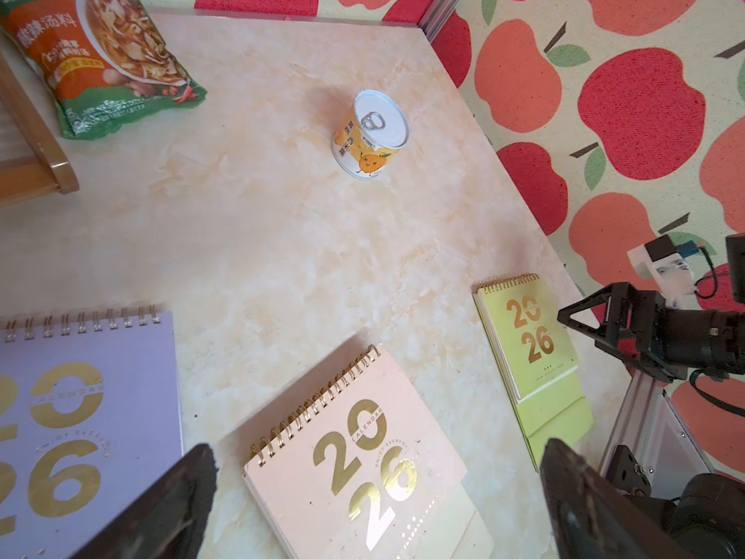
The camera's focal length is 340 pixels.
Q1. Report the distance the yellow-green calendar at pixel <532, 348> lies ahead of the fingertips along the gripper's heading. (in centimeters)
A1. 29.9 centimeters

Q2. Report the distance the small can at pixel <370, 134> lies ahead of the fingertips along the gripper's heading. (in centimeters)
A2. 32.8 centimeters

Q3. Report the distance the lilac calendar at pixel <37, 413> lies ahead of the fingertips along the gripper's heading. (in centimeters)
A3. 8.2 centimeters

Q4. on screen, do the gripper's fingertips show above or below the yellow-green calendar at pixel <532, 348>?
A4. below

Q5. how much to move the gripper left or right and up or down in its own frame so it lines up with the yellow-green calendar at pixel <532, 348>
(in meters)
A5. right 0.215 meters and down 0.213 meters

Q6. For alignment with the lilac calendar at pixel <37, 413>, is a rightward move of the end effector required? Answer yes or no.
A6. no

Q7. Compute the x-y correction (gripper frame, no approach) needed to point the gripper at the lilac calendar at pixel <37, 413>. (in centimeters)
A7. left 20.2 centimeters and down 7.9 centimeters

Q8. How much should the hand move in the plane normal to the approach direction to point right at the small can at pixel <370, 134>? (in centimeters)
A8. left 0.2 centimeters and up 3.9 centimeters

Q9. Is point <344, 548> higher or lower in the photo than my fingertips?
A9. lower

